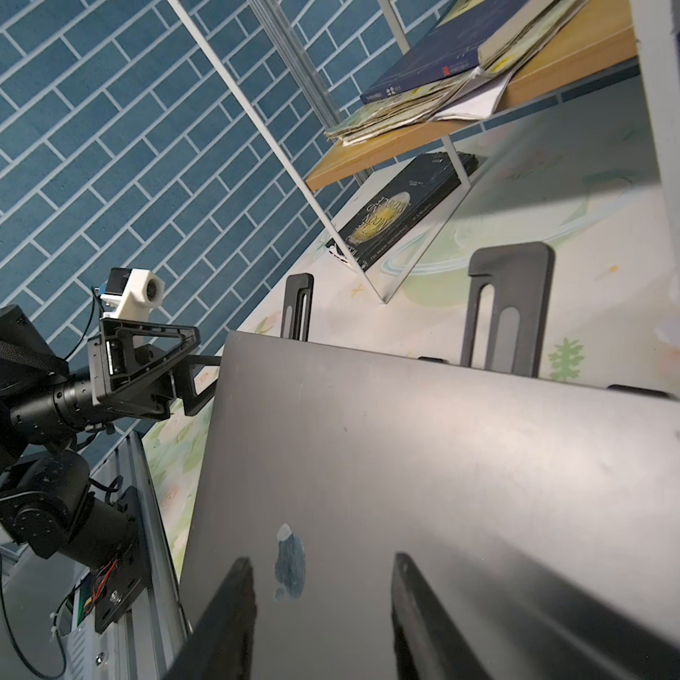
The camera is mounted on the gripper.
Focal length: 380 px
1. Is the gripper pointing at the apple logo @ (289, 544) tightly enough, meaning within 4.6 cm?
Nope
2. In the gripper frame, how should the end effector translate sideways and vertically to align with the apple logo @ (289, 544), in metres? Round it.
Left 0.01 m / down 0.08 m
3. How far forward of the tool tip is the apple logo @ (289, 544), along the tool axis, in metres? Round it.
0.07 m
